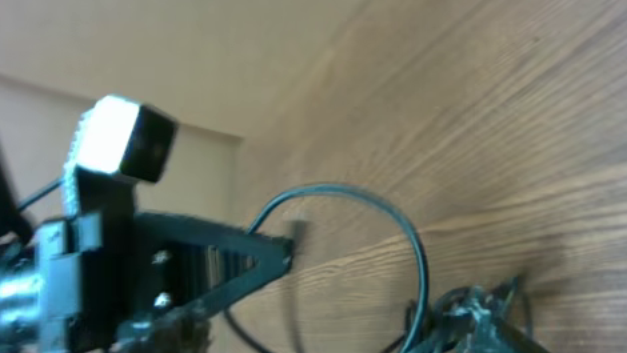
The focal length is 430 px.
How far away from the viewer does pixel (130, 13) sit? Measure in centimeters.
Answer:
It's about 70.8 centimeters away.
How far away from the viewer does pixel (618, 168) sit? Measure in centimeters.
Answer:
It's about 28.2 centimeters away.
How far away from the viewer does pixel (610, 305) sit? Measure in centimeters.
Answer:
It's about 27.3 centimeters away.
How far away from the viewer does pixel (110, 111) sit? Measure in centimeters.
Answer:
It's about 23.9 centimeters away.
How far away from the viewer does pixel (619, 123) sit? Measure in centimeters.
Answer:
It's about 28.6 centimeters away.
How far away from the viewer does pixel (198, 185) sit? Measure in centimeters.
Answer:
It's about 109.7 centimeters away.
